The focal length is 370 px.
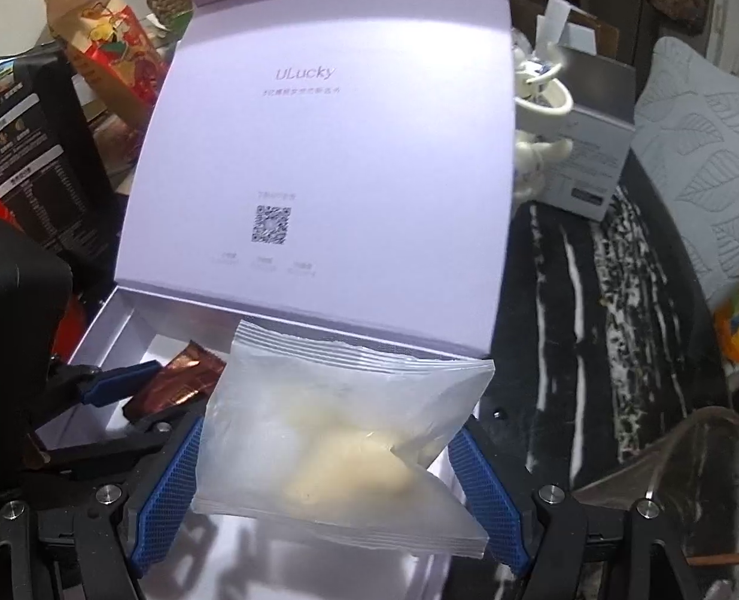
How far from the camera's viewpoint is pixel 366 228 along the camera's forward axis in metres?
0.166

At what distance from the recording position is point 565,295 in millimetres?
251

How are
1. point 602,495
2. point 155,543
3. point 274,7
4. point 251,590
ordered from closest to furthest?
1. point 155,543
2. point 602,495
3. point 251,590
4. point 274,7

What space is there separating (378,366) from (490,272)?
7.2 cm

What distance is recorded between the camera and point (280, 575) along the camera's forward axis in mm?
144

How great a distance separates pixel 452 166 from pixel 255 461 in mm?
145

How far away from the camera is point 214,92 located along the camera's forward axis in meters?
0.184

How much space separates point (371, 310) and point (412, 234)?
39 millimetres

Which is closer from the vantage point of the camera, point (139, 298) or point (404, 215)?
point (404, 215)

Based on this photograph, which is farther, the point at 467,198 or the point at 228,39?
the point at 228,39

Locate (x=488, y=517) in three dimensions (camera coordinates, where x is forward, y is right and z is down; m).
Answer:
(0.079, 0.032, 0.055)

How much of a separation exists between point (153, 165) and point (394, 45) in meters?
0.160

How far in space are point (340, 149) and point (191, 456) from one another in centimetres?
14.7

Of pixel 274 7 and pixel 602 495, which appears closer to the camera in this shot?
pixel 602 495

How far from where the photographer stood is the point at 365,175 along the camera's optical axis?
0.545 feet

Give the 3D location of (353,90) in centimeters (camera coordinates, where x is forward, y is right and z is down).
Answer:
(16.8, -0.6, -10.8)

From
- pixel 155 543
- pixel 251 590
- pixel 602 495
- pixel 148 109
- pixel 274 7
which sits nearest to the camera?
pixel 155 543

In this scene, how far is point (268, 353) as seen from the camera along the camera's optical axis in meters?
0.126

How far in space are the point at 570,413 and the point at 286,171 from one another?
8.43 inches

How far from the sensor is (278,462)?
99mm

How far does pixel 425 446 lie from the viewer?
0.325ft

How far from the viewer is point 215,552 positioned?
0.149 meters

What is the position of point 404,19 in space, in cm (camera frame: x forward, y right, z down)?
(16.4, 2.5, -15.8)
